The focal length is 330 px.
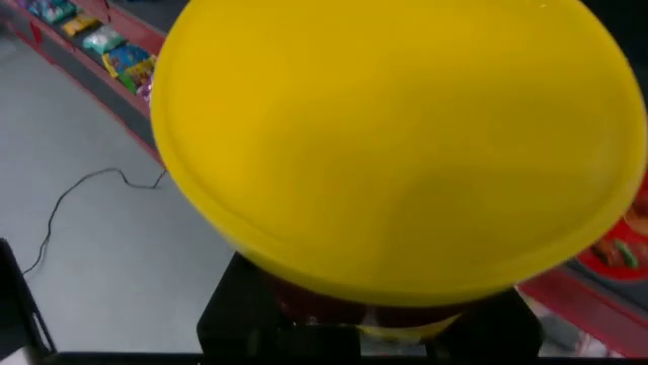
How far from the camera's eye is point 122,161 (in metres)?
1.557

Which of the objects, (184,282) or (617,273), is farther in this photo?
(184,282)

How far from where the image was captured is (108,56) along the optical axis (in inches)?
45.24

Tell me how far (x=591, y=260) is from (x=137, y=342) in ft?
4.411

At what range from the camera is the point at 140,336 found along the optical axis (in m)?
1.174

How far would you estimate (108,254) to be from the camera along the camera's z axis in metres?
1.344

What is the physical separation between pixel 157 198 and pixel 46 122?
2.836ft

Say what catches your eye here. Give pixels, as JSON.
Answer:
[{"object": "lid", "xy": [395, 142]}]

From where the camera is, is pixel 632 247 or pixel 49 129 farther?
pixel 49 129

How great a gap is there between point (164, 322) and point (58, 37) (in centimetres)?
117.8

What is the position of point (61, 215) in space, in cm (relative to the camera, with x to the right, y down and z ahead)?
(-113.7, 14.4, 144.5)

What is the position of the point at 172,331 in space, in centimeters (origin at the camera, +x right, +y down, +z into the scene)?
(-53.0, 52.5, 117.3)

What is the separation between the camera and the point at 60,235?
1394mm

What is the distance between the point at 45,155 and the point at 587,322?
207.5 centimetres

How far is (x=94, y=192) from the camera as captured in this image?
1506 mm

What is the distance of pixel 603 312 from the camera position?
0.875 feet

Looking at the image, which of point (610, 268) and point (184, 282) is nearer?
point (610, 268)

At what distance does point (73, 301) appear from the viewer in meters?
1.244
